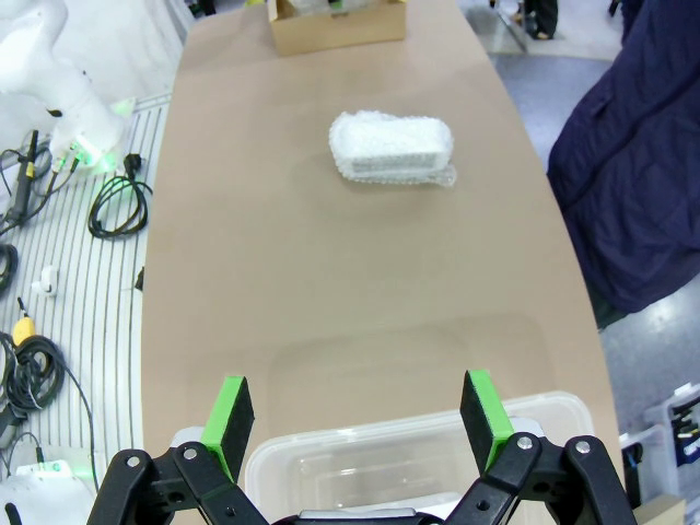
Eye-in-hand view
The estimated depth of pixel <326, 391> from the camera is 17.6 in.
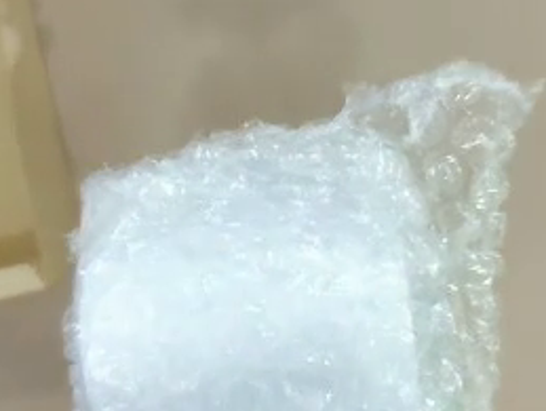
The estimated depth of pixel <485, 55> from the camera is 17.0 in.
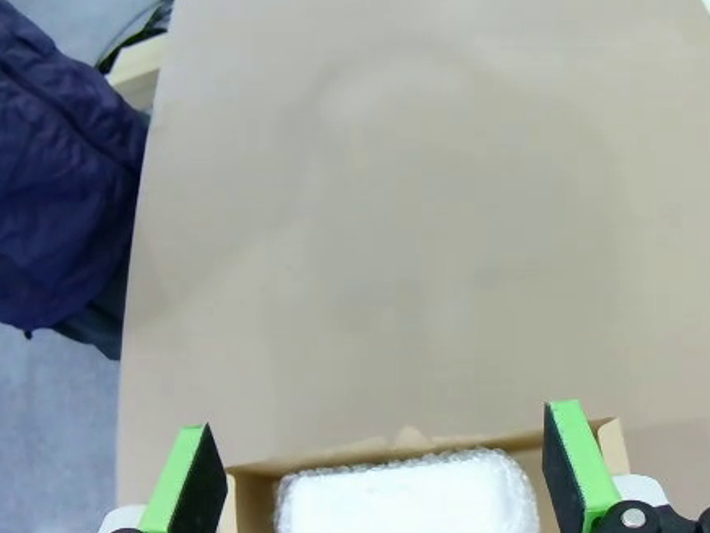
The estimated depth of pixel <660, 28> from the camera is 19.4 in.
